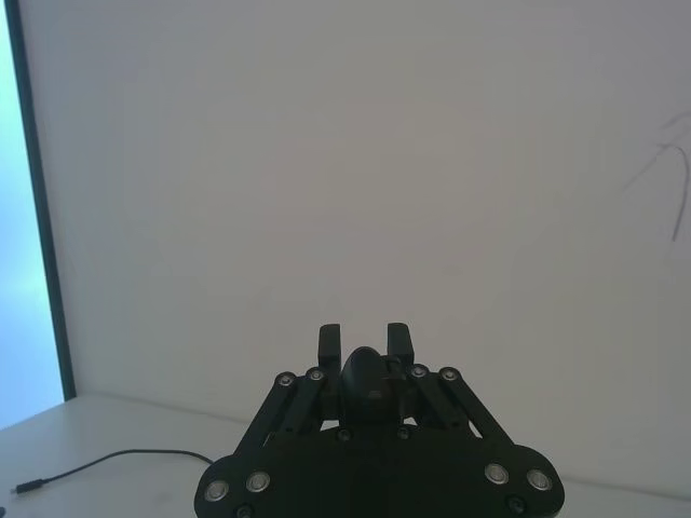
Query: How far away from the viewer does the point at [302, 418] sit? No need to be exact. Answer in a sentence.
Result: The estimated depth of the point at [302, 418] from the camera is 134 mm.
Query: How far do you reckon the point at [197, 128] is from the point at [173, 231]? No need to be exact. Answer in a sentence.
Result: Between the point at [197, 128] and the point at [173, 231], the distance is 180 mm.
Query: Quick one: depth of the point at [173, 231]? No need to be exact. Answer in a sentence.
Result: The distance from the camera to the point at [173, 231] is 732 mm.
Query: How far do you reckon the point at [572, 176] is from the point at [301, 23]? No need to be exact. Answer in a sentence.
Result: The point at [572, 176] and the point at [301, 23] sit about 416 mm from each other.
